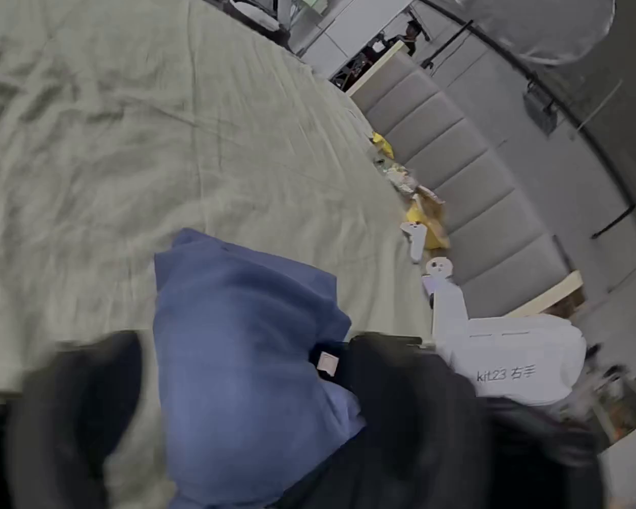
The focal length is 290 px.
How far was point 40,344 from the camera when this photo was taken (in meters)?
0.103

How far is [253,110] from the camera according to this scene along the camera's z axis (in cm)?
43.6

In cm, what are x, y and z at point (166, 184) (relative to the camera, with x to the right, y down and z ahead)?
(-13.5, -6.1, 22.9)

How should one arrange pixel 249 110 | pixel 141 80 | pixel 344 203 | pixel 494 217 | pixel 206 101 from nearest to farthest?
pixel 141 80, pixel 206 101, pixel 249 110, pixel 344 203, pixel 494 217

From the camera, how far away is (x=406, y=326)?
494mm

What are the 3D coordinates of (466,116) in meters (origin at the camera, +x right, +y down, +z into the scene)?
(0.566, -0.461, 0.904)

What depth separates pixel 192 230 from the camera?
0.229 metres

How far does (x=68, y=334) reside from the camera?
0.120m

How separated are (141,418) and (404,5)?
3199 millimetres

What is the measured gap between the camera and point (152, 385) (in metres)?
0.148

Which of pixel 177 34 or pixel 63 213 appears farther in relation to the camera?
pixel 177 34

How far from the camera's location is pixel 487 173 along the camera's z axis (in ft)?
2.790

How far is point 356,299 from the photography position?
39.8 cm

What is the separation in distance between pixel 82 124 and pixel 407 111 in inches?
44.69

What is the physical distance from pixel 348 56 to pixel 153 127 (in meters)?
2.934

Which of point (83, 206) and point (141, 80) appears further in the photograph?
point (141, 80)

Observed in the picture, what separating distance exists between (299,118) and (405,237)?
1.282ft

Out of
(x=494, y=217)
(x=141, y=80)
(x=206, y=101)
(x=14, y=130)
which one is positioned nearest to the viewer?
(x=14, y=130)

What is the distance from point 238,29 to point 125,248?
84.3 centimetres

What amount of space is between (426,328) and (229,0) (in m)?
3.091

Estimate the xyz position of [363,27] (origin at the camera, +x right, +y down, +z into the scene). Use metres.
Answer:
(0.610, -2.270, 2.360)

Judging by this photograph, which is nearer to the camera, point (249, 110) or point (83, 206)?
point (83, 206)

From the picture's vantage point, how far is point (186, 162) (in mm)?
261
